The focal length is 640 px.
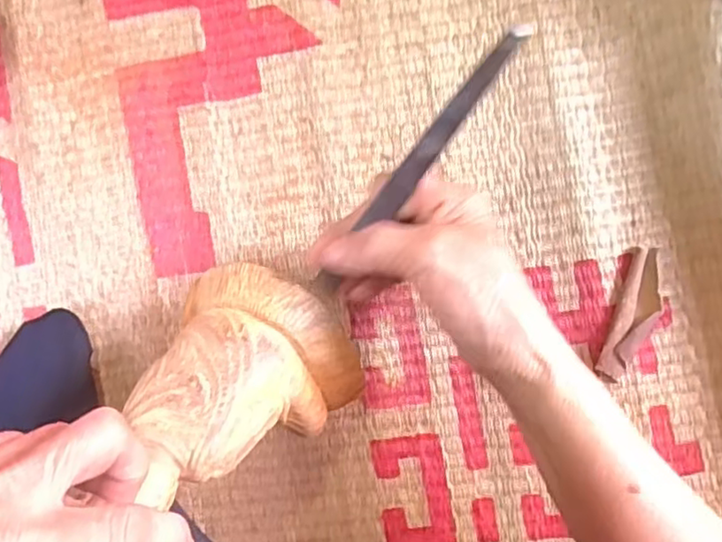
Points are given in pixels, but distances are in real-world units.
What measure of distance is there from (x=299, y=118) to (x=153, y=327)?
16.7 centimetres

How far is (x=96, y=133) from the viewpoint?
1.394 feet

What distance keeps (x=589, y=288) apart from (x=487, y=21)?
0.570ft

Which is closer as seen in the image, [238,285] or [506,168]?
[238,285]

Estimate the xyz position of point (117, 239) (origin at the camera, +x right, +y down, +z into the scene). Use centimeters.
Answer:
(-16.1, -2.1, 42.6)

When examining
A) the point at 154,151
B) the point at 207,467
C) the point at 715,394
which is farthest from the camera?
the point at 154,151

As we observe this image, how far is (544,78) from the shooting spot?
38.5cm

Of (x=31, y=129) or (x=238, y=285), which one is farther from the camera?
(x=31, y=129)

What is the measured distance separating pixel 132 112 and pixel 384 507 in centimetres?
30.1

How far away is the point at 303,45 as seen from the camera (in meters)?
0.409

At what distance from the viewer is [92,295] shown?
43.0 cm

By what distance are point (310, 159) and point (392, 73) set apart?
0.075m

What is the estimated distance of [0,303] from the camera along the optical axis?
437mm

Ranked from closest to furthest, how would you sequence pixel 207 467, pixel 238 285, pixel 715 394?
pixel 207 467
pixel 238 285
pixel 715 394

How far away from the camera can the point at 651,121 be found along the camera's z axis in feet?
1.263

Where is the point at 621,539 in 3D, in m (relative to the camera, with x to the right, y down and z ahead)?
(0.111, 0.114, 0.273)

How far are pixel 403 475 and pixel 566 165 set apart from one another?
0.216 metres

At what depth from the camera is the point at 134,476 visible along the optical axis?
0.854 feet

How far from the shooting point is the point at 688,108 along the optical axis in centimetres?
36.8

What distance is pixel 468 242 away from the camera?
297mm

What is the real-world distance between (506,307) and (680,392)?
169mm

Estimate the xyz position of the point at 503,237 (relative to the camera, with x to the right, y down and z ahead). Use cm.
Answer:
(8.8, -2.1, 40.0)
